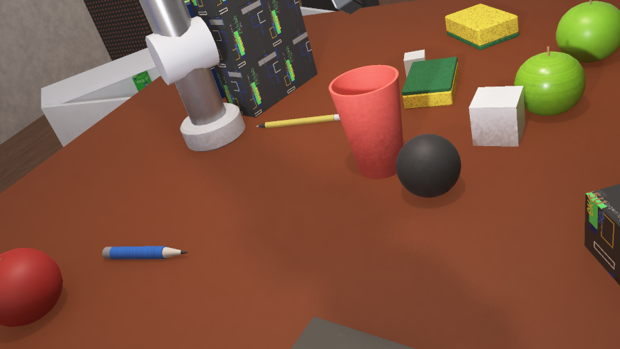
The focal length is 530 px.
In this image, the depth of the marker at (140, 252) is roughly 22.5 inches.
Going straight from the cup at (371, 117) to the marker at (140, 252) covers 11.2 inches.
Between the cup at (371, 117) and the sponge at (431, 83), the one that lies farther from the camera is the sponge.
The distance between the lens and the spot at (216, 192) is 26.1 inches.
Along the camera's viewing axis, the ball at (428, 165) is 19.8 inches out.
The spot at (454, 86) sits deeper in the scene than the spot at (1, 333), by 7.1 inches.
